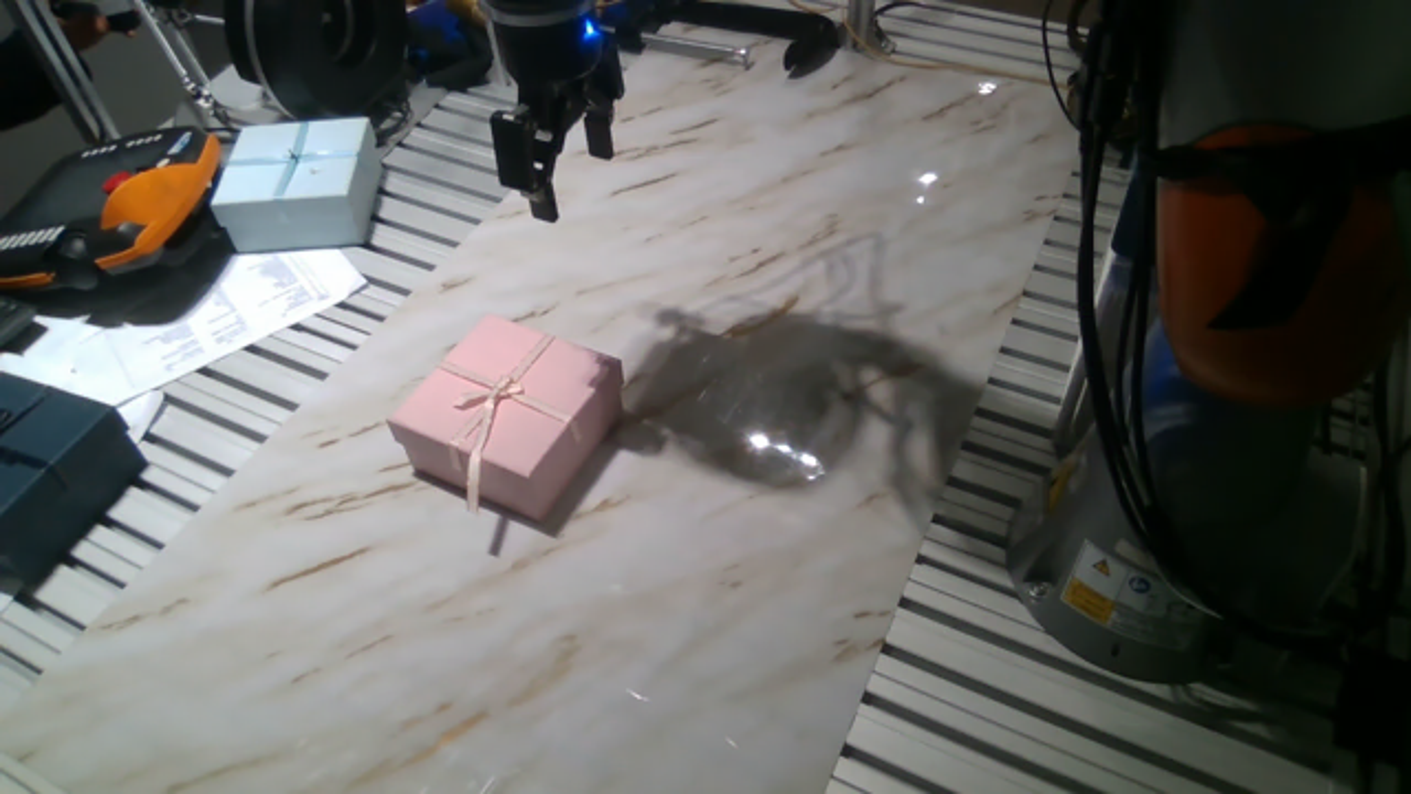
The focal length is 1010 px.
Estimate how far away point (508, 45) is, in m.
0.716
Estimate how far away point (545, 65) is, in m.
0.717
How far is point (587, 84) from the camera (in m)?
0.772
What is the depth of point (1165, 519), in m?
0.673
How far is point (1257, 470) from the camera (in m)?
0.649
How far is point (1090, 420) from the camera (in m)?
0.718
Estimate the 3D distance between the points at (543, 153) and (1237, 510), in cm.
54.3
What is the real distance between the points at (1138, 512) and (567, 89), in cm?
51.0
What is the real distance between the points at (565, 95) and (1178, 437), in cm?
49.4
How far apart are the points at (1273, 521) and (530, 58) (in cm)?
58.9
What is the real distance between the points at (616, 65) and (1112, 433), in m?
0.471
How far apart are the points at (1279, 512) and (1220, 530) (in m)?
0.038
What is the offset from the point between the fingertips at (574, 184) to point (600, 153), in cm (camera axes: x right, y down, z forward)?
2.0, -3.1, 2.3
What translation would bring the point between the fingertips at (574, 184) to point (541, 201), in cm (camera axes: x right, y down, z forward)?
-1.9, 2.4, -5.1
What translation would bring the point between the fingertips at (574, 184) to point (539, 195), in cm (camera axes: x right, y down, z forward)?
-2.0, 2.0, -5.7
